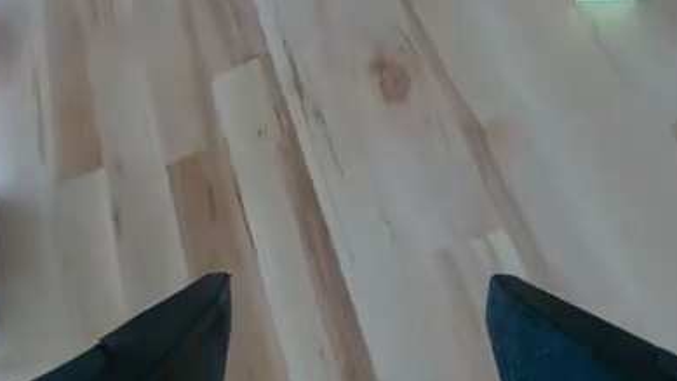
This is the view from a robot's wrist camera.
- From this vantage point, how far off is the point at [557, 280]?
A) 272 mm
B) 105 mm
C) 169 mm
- A)
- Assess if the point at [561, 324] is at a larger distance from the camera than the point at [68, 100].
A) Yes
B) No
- B)
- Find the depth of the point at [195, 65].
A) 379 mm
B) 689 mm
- A)
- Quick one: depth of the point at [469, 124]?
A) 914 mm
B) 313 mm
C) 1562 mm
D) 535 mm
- B)
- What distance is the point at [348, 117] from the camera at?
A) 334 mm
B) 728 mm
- A)
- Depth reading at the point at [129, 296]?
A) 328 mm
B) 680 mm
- A)
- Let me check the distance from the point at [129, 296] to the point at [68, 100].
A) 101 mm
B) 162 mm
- B)
